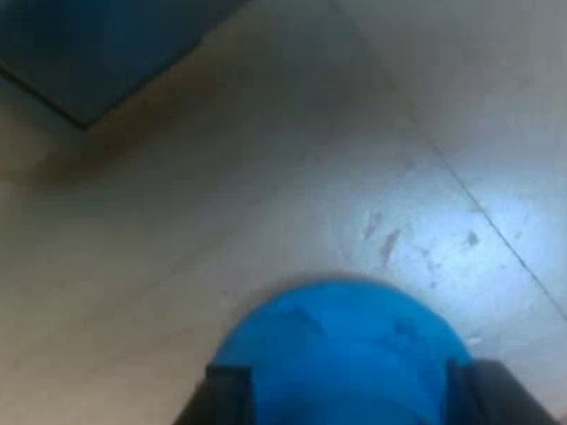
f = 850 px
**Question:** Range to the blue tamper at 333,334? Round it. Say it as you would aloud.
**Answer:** Thirteen centimetres.

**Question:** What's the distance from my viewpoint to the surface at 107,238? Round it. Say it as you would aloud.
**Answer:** Fifteen centimetres.

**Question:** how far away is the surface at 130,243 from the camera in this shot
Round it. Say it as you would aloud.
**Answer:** Fifteen centimetres.

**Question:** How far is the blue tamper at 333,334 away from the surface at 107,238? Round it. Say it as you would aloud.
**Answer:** Five centimetres.

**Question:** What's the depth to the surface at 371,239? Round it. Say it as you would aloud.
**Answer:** Fifteen centimetres.

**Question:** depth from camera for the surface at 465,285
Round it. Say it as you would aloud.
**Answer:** Fifteen centimetres.

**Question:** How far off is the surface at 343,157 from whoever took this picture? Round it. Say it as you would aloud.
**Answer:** Fifteen centimetres.

